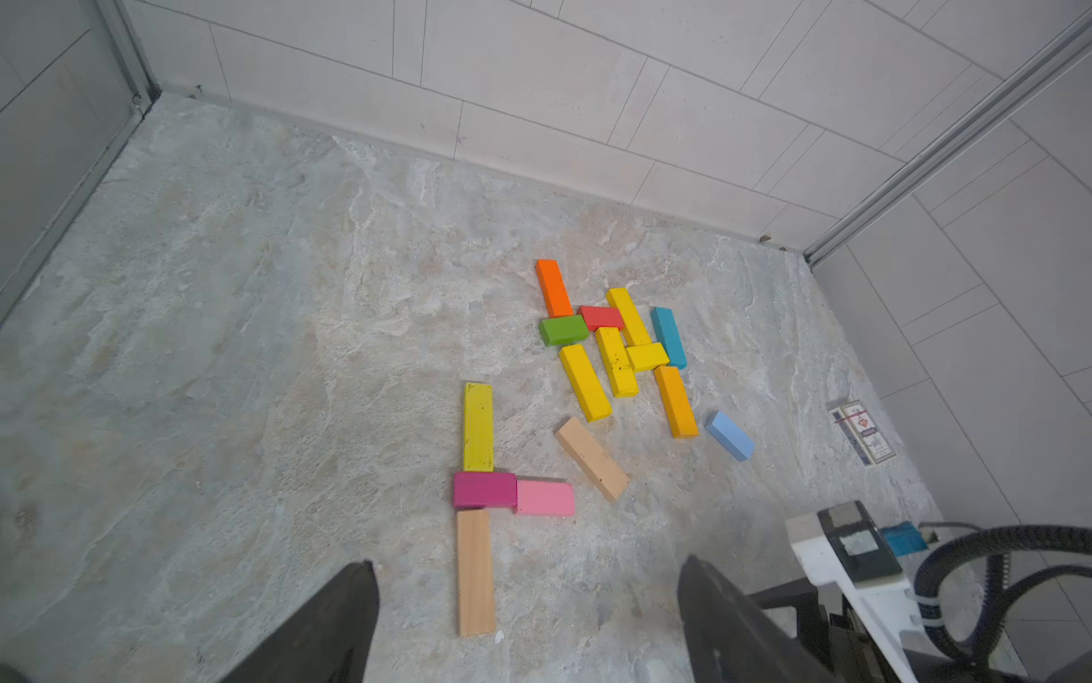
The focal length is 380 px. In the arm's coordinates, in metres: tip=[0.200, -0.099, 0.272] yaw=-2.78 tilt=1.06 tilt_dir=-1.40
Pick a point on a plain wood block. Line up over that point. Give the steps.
Plain wood block: at (472, 520)
Where the gripper would land: (425, 600)
Gap right in the picture ~ 0.029 m
Gap up in the picture ~ 0.055 m
Picture right, in the arm's axes = (cos(yaw), sin(yaw)) = (cos(-2.78), sin(-2.78)) = (-0.935, -0.354)
Picture up, in the arm's axes = (-sin(yaw), cos(yaw)) = (0.354, -0.935)
Move = gap right * picture right + gap up * picture up = 0.029 * (-0.935, -0.354) + 0.055 * (0.354, -0.935) = (-0.008, -0.062) m
Target = tip + move = (0.200, -0.099) + (-0.008, -0.062) = (0.192, -0.161) m
Length of the move = sqrt((-0.008)**2 + (-0.062)**2) = 0.063 m
Lined up to begin with (within 0.02 m)? 0.063 >= 0.02, so no
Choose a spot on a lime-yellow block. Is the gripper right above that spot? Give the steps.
Lime-yellow block: at (479, 392)
Where the gripper would land: (425, 600)
Gap right in the picture ~ 0.027 m
Gap up in the picture ~ 0.170 m
Picture right, in the arm's axes = (cos(yaw), sin(yaw)) = (cos(-2.78), sin(-2.78)) = (-0.935, -0.354)
Picture up, in the arm's axes = (-sin(yaw), cos(yaw)) = (0.354, -0.935)
Move = gap right * picture right + gap up * picture up = 0.027 * (-0.935, -0.354) + 0.170 * (0.354, -0.935) = (0.035, -0.169) m
Target = tip + move = (0.200, -0.099) + (0.035, -0.169) = (0.235, -0.268) m
Length of the move = sqrt(0.035**2 + (-0.169)**2) = 0.173 m
Lined up (within 0.02 m)? 0.173 >= 0.02, so no
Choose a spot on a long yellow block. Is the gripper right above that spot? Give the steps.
Long yellow block: at (574, 357)
Where the gripper would land: (425, 600)
Gap right in the picture ~ 0.135 m
Gap up in the picture ~ 0.230 m
Picture right, in the arm's axes = (cos(yaw), sin(yaw)) = (cos(-2.78), sin(-2.78)) = (-0.935, -0.354)
Picture up, in the arm's axes = (-sin(yaw), cos(yaw)) = (0.354, -0.935)
Move = gap right * picture right + gap up * picture up = 0.135 * (-0.935, -0.354) + 0.230 * (0.354, -0.935) = (-0.045, -0.263) m
Target = tip + move = (0.200, -0.099) + (-0.045, -0.263) = (0.155, -0.362) m
Length of the move = sqrt((-0.045)**2 + (-0.263)**2) = 0.267 m
Lined up (within 0.02 m)? 0.267 >= 0.02, so no
